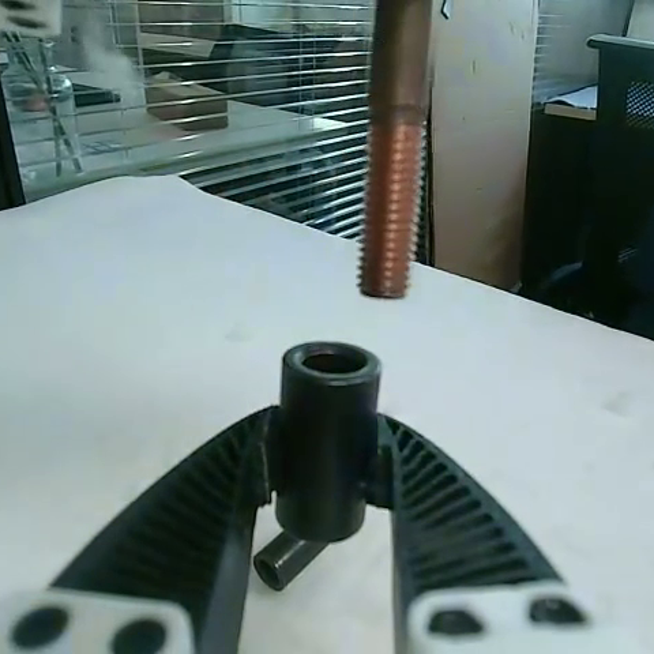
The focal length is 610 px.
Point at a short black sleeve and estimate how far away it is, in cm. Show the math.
Pixel: (330, 423)
Edge pixels: (317, 541), (329, 342)
Span in pixels = sqrt((329 - 317)^2 + (541 - 342)^2) = 199 px
Physical span: about 4.3 cm
Distance = focal length * physical span / span in pixels = 610 * 4.3 / 199 = 13.2 cm
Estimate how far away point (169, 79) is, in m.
0.96
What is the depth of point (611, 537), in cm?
29.9
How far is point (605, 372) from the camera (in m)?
0.43
